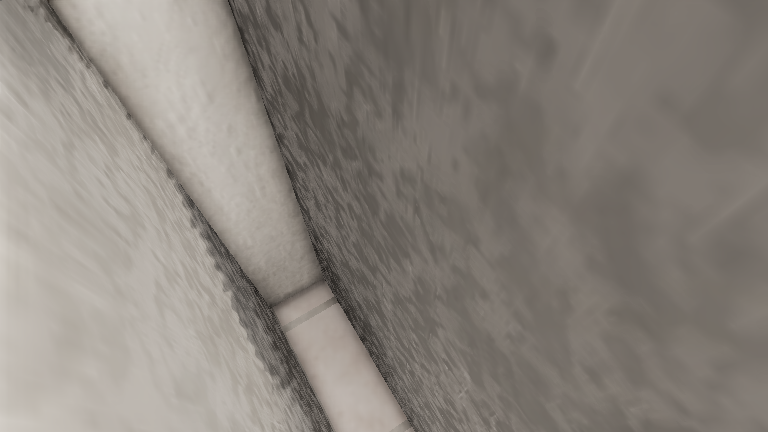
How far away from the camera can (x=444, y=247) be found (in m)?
0.256

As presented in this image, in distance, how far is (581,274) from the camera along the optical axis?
15.1 cm

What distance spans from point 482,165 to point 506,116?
31 millimetres

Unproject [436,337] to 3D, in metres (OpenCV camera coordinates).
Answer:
(0.045, 0.103, 0.379)

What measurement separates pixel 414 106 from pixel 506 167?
0.200 feet

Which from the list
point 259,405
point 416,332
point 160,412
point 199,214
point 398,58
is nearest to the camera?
point 160,412

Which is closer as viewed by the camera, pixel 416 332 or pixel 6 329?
pixel 6 329

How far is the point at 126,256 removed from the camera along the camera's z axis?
9.03 inches

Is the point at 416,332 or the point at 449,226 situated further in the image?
the point at 416,332

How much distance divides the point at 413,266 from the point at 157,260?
174 millimetres

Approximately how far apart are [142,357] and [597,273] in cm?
17.5

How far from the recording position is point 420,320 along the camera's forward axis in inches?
15.80

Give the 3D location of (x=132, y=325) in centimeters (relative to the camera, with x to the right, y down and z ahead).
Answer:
(-10.6, 4.6, 18.8)

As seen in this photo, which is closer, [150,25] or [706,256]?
[706,256]

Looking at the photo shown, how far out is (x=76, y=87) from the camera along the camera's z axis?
0.322 meters

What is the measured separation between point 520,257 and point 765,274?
0.304 feet

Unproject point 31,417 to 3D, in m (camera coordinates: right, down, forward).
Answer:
(-0.081, 0.046, 0.102)

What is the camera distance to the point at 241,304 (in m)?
0.583

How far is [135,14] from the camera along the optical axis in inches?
17.20

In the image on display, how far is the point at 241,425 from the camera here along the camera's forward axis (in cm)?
27.1

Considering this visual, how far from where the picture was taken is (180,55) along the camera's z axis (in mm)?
493

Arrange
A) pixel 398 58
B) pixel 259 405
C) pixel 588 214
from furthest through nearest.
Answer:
pixel 259 405
pixel 398 58
pixel 588 214

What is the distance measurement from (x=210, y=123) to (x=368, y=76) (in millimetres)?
417
